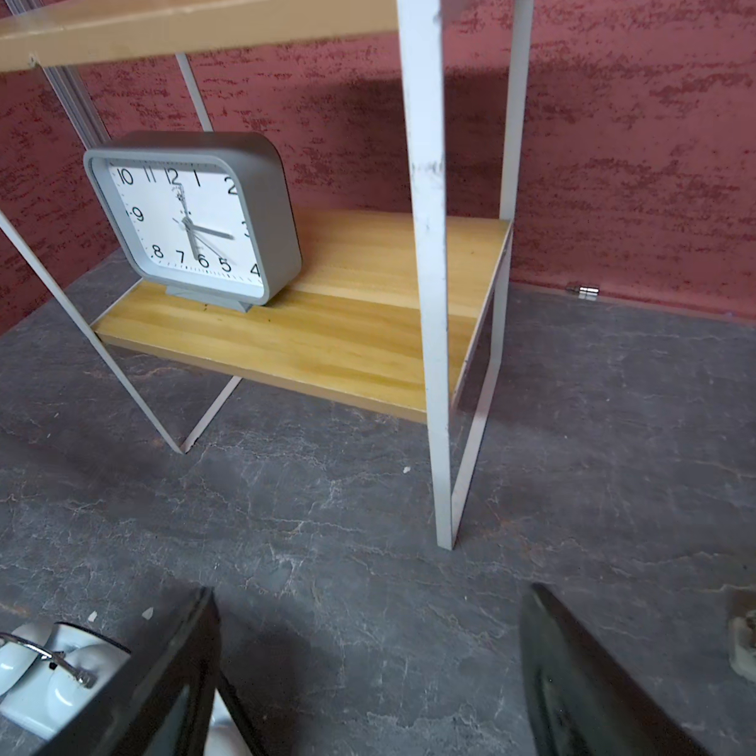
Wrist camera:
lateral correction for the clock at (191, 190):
Left.
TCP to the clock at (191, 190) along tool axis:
24.2 centimeters.
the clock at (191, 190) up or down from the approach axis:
Up.
